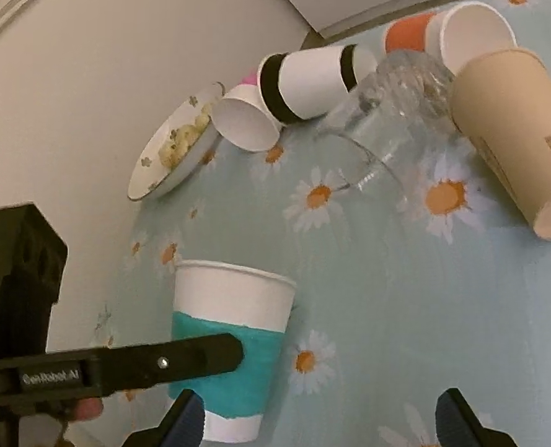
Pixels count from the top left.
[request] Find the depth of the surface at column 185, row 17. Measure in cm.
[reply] About 104.6 centimeters.
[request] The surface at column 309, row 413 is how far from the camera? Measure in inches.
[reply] I'd say 7.9 inches.
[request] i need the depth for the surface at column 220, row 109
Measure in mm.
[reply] Roughly 372 millimeters from the viewpoint.
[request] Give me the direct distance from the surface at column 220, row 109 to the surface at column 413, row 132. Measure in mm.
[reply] It's about 220 millimeters.
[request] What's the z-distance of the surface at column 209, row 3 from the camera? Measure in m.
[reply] It's roughly 1.128 meters from the lens.
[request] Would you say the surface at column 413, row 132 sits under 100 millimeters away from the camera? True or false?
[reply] False
